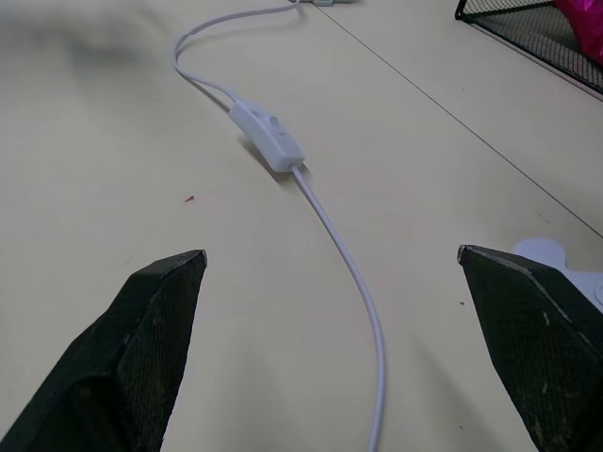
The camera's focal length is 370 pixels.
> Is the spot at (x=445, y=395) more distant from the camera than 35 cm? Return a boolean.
false
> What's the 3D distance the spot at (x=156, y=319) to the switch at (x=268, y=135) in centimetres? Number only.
17.8
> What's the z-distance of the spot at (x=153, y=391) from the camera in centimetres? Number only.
6.7
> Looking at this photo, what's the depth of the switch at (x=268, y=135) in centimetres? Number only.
23.1
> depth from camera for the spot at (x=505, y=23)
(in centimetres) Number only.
46.7
